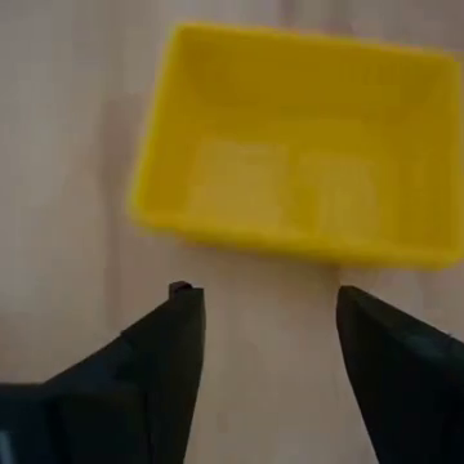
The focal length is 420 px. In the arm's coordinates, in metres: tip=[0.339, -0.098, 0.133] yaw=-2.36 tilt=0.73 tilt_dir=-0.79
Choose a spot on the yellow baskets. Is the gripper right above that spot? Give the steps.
Yellow baskets: at (304, 146)
Going straight down, the gripper lands at: (259, 361)
Offset right in the image ~ 0.032 m
Offset up in the image ~ 0.136 m
Image right, in the arm's axes = (cos(yaw), sin(yaw)) = (cos(-2.36), sin(-2.36)) = (-0.710, -0.704)
Image up, in the arm's axes = (-sin(yaw), cos(yaw)) = (0.704, -0.710)
Move = offset right * image right + offset up * image up = 0.032 * (-0.710, -0.704) + 0.136 * (0.704, -0.710) = (0.073, -0.119) m
Target = tip + move = (0.339, -0.098) + (0.073, -0.119) = (0.412, -0.217) m
Length of the move = sqrt(0.073**2 + (-0.119)**2) = 0.140 m
Lined up (within 0.02 m)? 0.140 >= 0.02, so no
